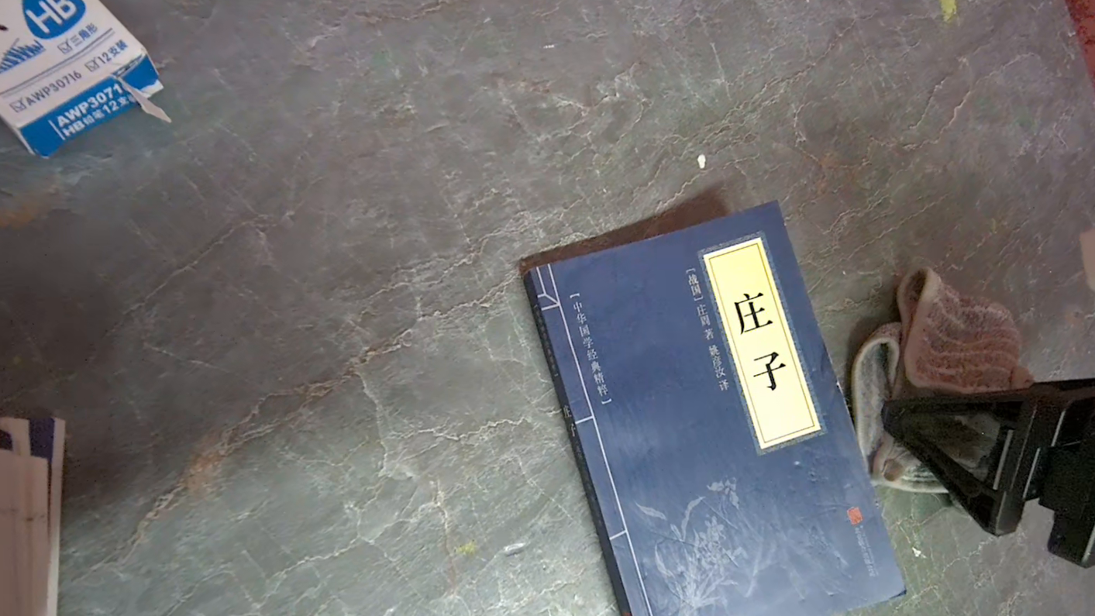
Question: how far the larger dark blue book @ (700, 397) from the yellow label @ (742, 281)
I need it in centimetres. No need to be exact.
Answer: 6 centimetres

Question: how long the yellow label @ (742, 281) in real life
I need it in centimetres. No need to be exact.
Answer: 10 centimetres

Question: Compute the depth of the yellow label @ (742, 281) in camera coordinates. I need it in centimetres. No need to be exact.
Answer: 26 centimetres

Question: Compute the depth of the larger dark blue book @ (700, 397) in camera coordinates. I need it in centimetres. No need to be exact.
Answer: 25 centimetres

